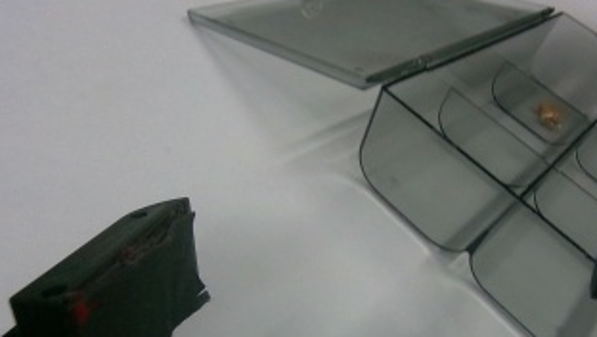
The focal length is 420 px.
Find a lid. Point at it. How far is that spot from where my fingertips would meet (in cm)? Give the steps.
Where the fingertips would meet: at (391, 230), depth ~ 11.4 cm
Lid: at (381, 22), depth ~ 27.6 cm
Ahead = object depth - fingertip depth = 27.6 - 11.4 = 16.2 cm
Right of the fingertips ~ 0.7 cm
Down from the fingertips ~ -12.8 cm
Straight-line distance = sqrt(ahead**2 + right**2 + down**2) = sqrt(16.2**2 + 0.7**2 + (-12.8)**2) = 20.7 cm
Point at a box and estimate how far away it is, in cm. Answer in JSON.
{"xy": [429, 179], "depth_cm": 15.3}
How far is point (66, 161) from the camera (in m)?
0.146
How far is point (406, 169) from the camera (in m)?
0.158
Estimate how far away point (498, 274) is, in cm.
15.2
